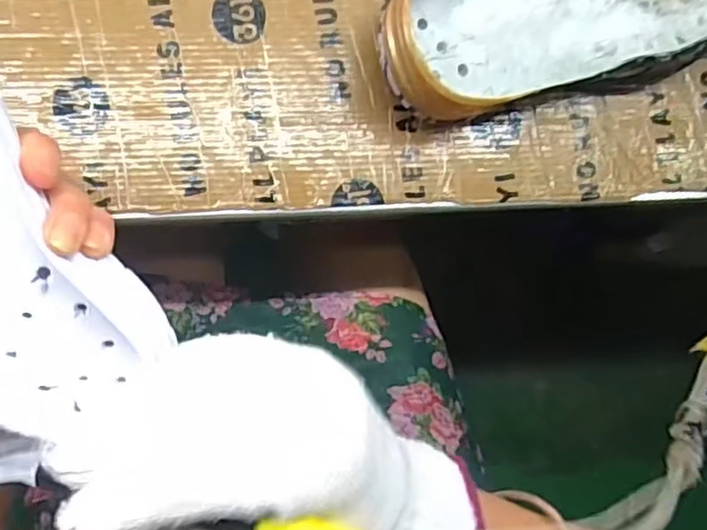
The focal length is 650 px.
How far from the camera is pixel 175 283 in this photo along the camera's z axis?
57.3 centimetres

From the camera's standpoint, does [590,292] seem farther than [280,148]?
Yes

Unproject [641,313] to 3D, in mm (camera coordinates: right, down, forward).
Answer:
(458, 80, 1129)

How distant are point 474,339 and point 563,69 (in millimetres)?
921

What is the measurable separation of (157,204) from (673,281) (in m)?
0.943

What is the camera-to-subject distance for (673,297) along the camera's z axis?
109.1 centimetres

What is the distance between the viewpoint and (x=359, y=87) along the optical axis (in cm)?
40.4

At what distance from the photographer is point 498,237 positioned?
3.939 ft

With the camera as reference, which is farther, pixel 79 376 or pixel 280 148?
pixel 280 148

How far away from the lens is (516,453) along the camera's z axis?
1.302 meters

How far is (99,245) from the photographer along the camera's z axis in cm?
24.6

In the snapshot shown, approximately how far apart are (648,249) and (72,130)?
0.992 metres

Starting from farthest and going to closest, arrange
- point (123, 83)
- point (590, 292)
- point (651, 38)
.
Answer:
point (590, 292) > point (651, 38) > point (123, 83)

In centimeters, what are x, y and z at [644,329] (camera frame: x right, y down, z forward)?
(46.3, 10.6, 112.9)

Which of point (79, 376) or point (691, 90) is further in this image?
point (691, 90)

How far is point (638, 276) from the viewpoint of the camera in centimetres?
112.4

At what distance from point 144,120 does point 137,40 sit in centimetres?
4.7

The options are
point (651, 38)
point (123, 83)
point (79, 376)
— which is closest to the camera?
point (79, 376)

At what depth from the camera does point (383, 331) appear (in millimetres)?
561

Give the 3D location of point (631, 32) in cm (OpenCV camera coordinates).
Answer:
(16.3, -14.0, 42.2)

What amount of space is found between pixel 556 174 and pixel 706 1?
0.428ft

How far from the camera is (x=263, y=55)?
390 mm

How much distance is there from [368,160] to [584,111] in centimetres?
14.4
